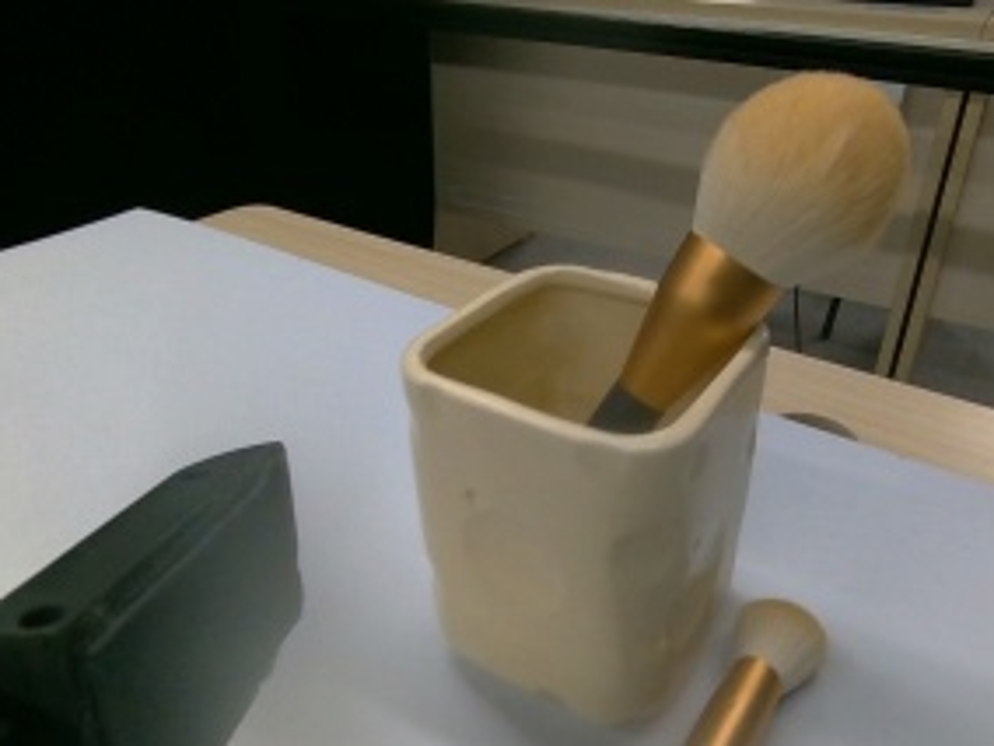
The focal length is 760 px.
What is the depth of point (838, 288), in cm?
146.4
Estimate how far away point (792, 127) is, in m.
0.175
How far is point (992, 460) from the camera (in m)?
0.373
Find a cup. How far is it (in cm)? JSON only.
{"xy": [579, 516], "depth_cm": 17.8}
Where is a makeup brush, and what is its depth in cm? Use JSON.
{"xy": [810, 148], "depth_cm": 17.3}
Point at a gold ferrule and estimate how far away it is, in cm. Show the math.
Position in the image: (712, 299)
Endpoints: (642, 402), (737, 259)
Size in pixels = sqrt((737 - 642)^2 + (402 - 259)^2) = 172 px
Actual size ≈ 4.6 cm
Distance = focal length * actual size / size in pixels = 760 * 4.6 / 172 = 20.3 cm
